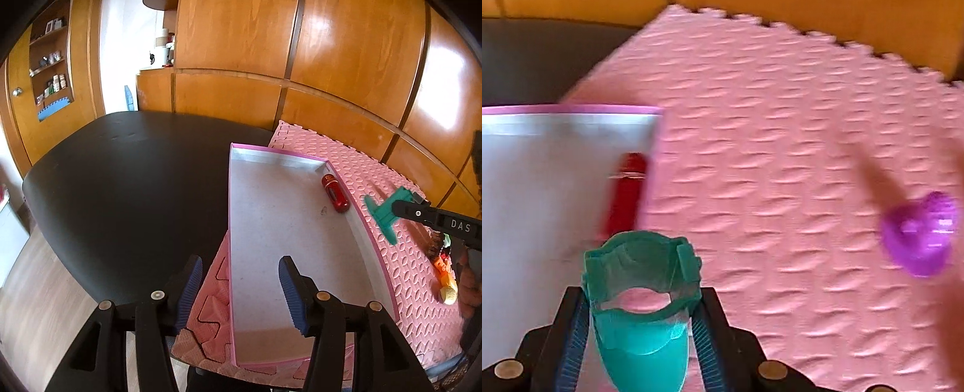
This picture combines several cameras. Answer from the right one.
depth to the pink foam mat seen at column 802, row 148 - 29.7cm
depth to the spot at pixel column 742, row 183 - 27.3cm
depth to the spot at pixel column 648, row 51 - 38.3cm
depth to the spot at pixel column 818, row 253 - 24.0cm
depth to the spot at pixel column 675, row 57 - 37.4cm
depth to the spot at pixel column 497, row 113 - 27.6cm
